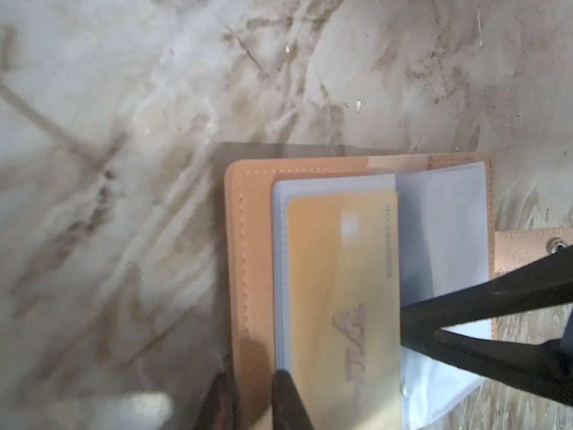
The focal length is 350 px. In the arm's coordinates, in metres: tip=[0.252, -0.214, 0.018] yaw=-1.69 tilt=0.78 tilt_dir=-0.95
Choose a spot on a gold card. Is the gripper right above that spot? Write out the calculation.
Gold card: at (340, 300)
Going straight down, the gripper lands at: (252, 391)
Error right in the picture ≈ 0.030 m
Error up in the picture ≈ 0.020 m
Picture right, in the arm's axes = (cos(yaw), sin(yaw)) = (cos(-1.69), sin(-1.69)) = (-0.119, -0.993)
Picture up, in the arm's axes = (-sin(yaw), cos(yaw)) = (0.993, -0.119)
Move = error right × picture right + error up × picture up = 0.030 × (-0.119, -0.993) + 0.020 × (0.993, -0.119) = (0.016, -0.032) m
Target = tip + move = (0.252, -0.214) + (0.016, -0.032) = (0.268, -0.246) m
Distance to move = √(0.016² + (-0.032)²) = 0.036 m
Lined up (within 0.02 m)? 0.036 ≥ 0.02, so no
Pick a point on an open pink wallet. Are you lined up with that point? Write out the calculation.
Open pink wallet: at (248, 279)
Going straight down, the gripper lands at: (252, 391)
Error right in the picture ≈ -0.002 m
Error up in the picture ≈ 0.029 m
Picture right, in the arm's axes = (cos(yaw), sin(yaw)) = (cos(-1.69), sin(-1.69)) = (-0.119, -0.993)
Picture up, in the arm's axes = (-sin(yaw), cos(yaw)) = (0.993, -0.119)
Move = error right × picture right + error up × picture up = -0.002 × (-0.119, -0.993) + 0.029 × (0.993, -0.119) = (0.029, -0.001) m
Target = tip + move = (0.252, -0.214) + (0.029, -0.001) = (0.281, -0.215) m
Distance to move = √(0.029² + (-0.001)²) = 0.029 m
Lined up (within 0.02 m)? 0.029 ≥ 0.02, so no
